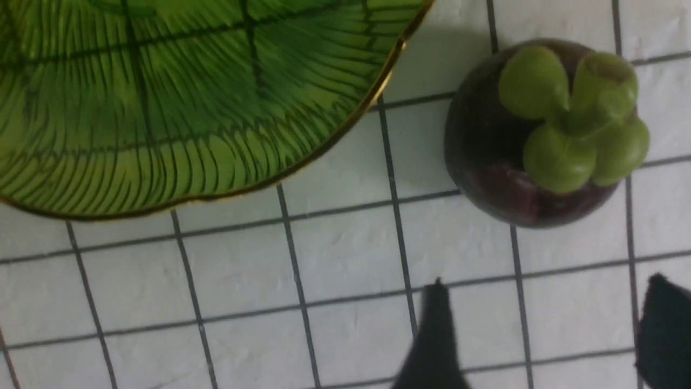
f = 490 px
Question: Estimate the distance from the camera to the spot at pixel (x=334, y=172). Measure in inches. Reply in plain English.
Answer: 8.1 inches.

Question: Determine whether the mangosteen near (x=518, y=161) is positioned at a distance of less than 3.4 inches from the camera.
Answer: No.

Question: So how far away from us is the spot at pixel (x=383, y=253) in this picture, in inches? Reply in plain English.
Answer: Its depth is about 8.3 inches.

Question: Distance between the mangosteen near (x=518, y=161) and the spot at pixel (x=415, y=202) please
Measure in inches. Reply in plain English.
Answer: Just about 2.4 inches.

